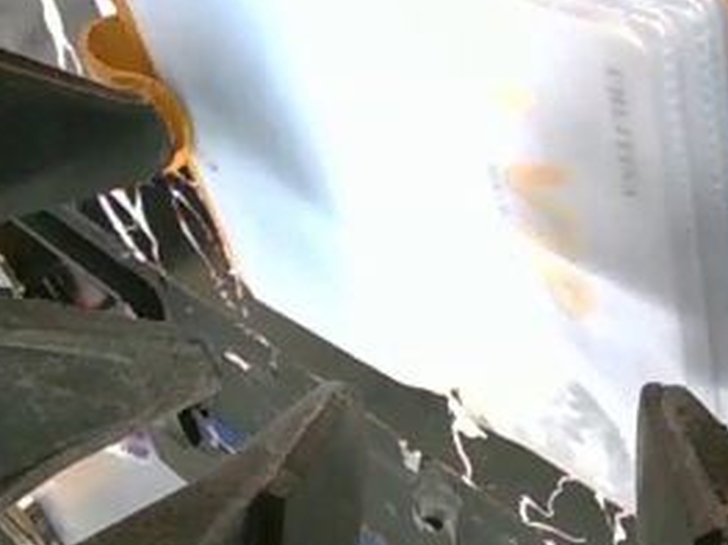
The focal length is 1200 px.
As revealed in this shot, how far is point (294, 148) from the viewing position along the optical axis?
214mm

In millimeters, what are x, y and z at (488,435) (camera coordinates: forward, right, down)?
(243, 26, 33)

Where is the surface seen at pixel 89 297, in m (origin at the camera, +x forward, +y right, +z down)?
(0.425, -0.090, 0.008)

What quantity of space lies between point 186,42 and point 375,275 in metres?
0.055

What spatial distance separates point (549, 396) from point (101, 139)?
0.097 m

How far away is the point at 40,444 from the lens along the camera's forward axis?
0.191 meters

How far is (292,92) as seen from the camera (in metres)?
0.204

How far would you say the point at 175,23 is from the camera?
0.224 metres

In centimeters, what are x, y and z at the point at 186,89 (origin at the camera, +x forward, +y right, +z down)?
(23.8, -3.3, -3.5)

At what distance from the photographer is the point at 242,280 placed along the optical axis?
0.970 ft

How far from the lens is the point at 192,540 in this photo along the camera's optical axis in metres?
0.096

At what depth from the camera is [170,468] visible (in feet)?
1.516

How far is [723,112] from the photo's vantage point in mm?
129

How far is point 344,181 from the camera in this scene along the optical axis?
20.6cm
